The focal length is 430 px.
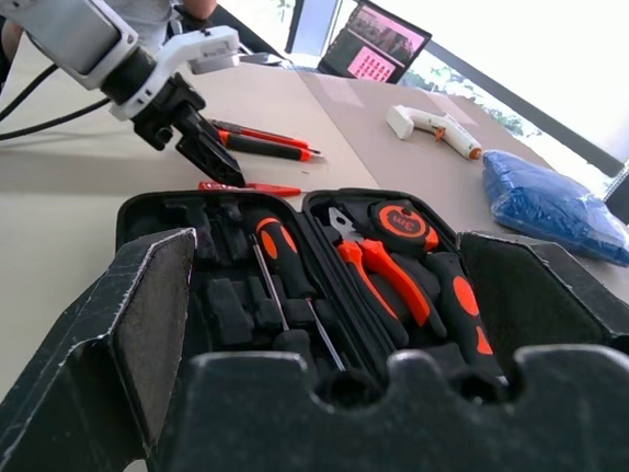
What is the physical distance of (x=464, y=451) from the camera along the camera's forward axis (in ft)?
0.134

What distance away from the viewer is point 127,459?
0.065 m

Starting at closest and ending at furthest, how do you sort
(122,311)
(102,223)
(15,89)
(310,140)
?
(122,311) < (102,223) < (15,89) < (310,140)

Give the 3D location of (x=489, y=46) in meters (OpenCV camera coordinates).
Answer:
(0.400, -0.435, 0.996)

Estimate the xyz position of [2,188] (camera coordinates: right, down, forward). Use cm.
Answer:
(-24.0, -3.6, 32.3)

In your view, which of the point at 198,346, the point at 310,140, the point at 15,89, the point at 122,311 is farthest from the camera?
the point at 310,140

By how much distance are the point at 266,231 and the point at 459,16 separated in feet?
3.212

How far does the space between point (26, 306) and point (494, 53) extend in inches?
40.93

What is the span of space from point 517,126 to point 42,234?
958 mm

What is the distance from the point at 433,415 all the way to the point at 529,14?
3.568 feet

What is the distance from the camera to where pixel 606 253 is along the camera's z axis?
0.494 metres

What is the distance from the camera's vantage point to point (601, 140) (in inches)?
32.16

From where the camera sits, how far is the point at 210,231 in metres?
0.322

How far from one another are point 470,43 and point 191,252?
1.122 metres

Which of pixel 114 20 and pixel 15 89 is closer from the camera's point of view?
pixel 114 20

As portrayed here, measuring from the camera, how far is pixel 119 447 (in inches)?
2.47

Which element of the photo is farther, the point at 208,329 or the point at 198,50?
the point at 198,50

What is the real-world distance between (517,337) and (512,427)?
0.126 ft

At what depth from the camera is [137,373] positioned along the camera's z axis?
0.063 m

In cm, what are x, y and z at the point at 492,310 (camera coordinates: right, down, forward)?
(3.6, 1.5, 8.8)

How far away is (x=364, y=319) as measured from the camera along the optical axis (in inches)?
11.65

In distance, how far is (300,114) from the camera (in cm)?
59.5

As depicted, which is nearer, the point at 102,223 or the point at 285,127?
the point at 102,223
